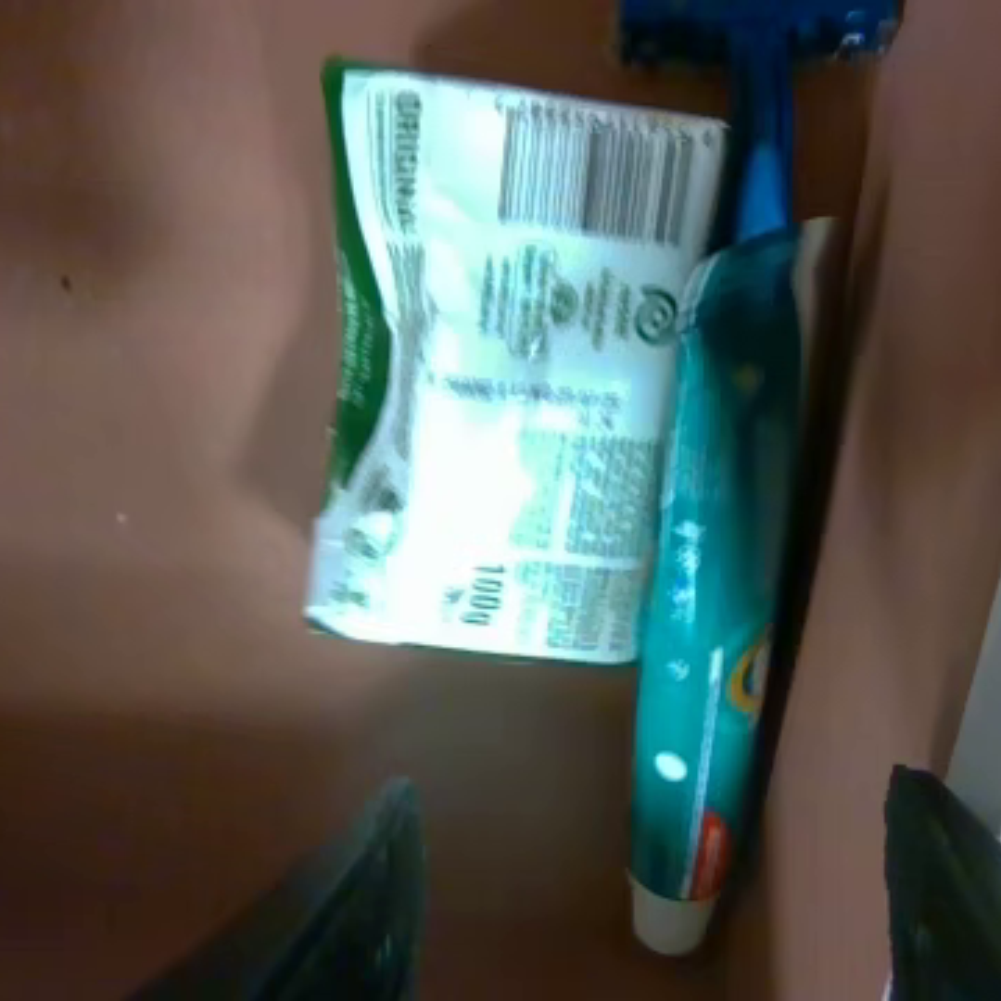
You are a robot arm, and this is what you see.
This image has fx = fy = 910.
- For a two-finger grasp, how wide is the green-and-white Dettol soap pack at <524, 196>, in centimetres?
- 4.8 centimetres
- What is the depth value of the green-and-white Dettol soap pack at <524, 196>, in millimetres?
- 122 millimetres
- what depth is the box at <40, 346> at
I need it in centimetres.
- 15.6 centimetres
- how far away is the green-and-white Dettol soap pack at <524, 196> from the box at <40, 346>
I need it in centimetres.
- 9.5 centimetres
